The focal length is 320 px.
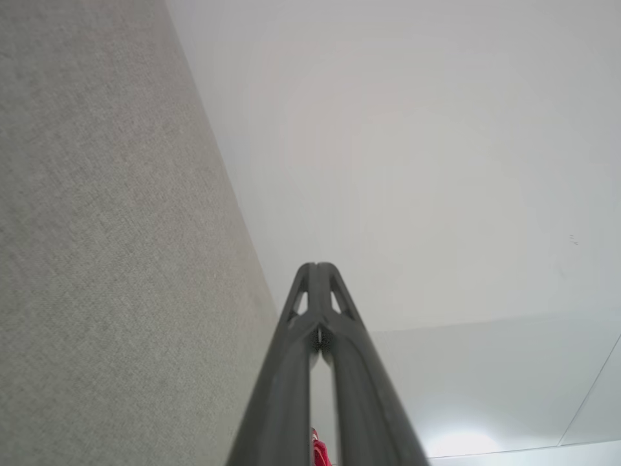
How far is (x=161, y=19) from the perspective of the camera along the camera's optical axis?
0.995 ft

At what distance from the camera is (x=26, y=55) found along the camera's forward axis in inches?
6.16

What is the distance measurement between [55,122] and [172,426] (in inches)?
8.53

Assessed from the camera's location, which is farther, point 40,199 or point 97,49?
point 97,49

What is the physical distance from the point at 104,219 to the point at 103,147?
0.047m

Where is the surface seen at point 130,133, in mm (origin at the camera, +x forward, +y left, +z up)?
(229, 131, 73)

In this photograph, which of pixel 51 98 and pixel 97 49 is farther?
pixel 97 49

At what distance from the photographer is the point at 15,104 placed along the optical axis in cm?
14.9

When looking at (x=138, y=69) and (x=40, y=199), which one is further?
(x=138, y=69)

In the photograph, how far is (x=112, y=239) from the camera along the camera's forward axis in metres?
0.201

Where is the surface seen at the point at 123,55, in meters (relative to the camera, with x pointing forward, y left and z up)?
(0.235, 0.141, 0.134)

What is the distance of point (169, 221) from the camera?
0.262m

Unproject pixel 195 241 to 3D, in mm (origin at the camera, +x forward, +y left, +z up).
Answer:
(297, 107, -7)

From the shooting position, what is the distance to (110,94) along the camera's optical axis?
0.214 metres

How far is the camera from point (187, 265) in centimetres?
27.9

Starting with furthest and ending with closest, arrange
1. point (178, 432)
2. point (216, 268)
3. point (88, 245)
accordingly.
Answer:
point (216, 268), point (178, 432), point (88, 245)

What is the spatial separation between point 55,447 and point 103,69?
224mm

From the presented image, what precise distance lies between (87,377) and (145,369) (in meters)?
0.044

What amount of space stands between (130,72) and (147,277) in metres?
0.156

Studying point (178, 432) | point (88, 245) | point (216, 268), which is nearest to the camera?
point (88, 245)

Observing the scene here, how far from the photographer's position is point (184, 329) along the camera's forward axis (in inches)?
10.31

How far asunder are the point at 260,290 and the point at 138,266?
0.798 ft

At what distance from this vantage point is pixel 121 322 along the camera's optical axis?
7.93 inches
